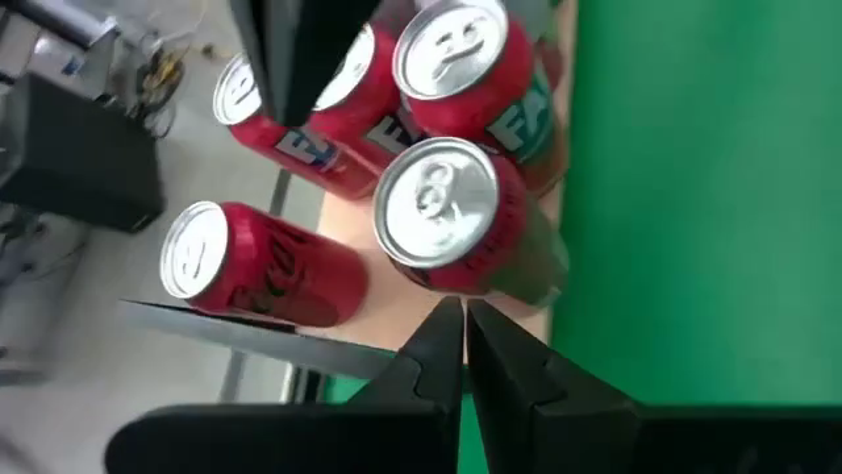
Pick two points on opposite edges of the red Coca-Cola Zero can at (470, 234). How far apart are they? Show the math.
Real span ≈ 5.6 cm
Opposite edges: (462, 292), (482, 152)
Span in the image = √((482 - 462)² + (292 - 152)²) = 141 px
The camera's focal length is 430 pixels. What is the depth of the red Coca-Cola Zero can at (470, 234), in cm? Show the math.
Depth = focal length · real span / span in the image = 430 · 5.6 / 141 = 17.1 cm
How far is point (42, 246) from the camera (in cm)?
235.6
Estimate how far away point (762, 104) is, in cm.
27.0
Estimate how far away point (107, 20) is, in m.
2.73
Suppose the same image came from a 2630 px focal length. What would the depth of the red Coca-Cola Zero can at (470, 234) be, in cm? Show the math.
Depth = focal length · real span / span in the image = 2630 · 5.6 / 141 = 104.5 cm
